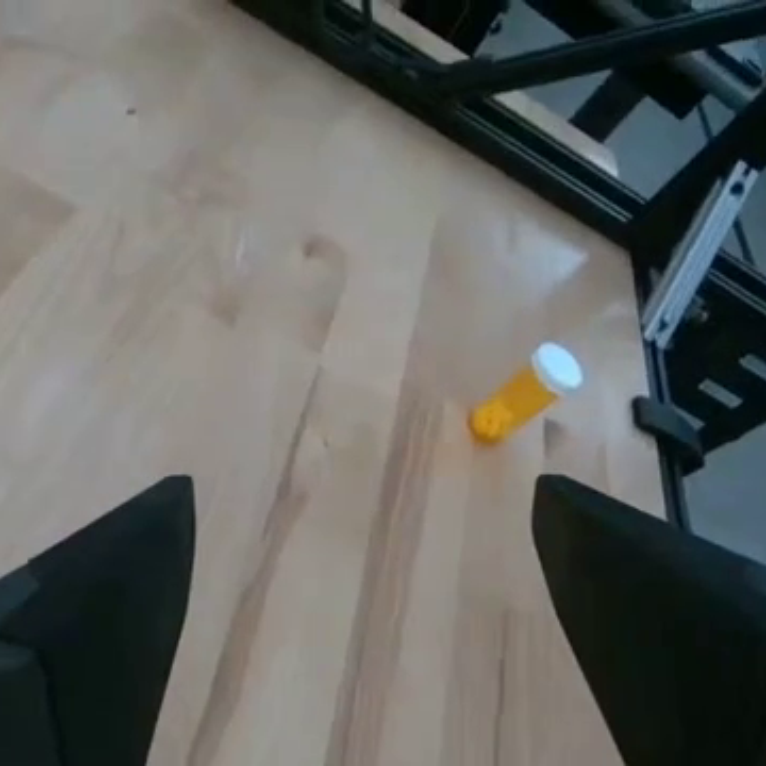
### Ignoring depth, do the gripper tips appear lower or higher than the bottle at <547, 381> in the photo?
lower

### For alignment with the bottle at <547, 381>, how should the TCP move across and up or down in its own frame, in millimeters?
105 right; 53 down

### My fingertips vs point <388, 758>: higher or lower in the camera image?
higher

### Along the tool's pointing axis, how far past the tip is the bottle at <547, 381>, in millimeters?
214

